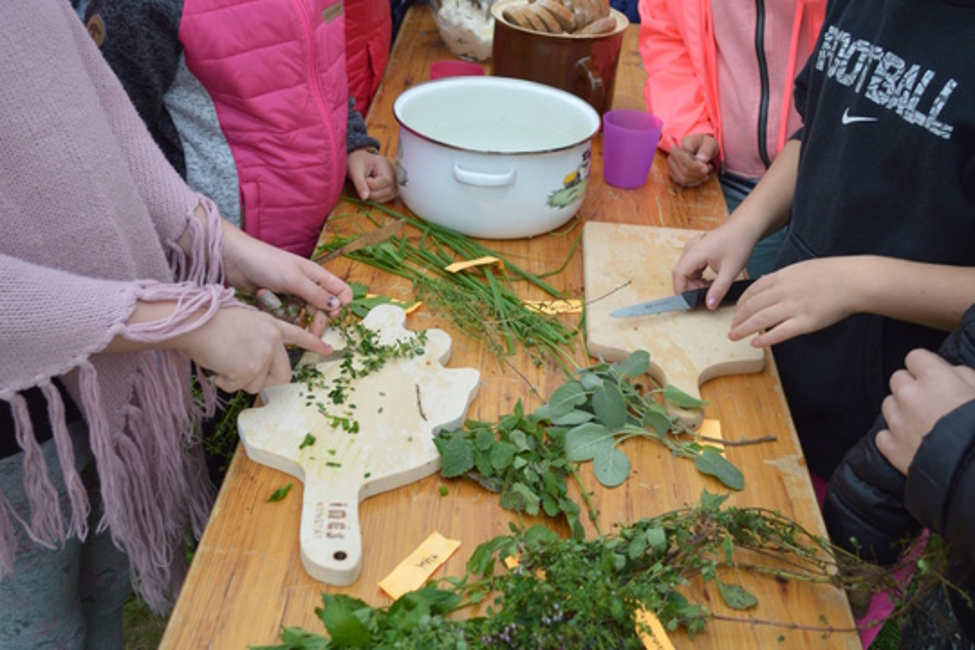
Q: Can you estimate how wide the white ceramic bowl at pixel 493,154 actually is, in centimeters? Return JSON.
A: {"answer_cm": 24.5}
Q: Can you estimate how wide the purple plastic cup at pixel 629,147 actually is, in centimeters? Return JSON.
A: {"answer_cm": 7.7}
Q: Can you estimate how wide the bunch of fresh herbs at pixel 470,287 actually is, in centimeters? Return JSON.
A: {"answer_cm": 10.0}
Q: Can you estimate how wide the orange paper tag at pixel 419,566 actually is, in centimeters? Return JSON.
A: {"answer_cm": 2.8}
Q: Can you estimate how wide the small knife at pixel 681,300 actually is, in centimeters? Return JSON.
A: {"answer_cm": 1.9}
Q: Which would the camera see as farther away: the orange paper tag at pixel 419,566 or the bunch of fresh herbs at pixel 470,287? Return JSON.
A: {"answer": "bunch of fresh herbs"}
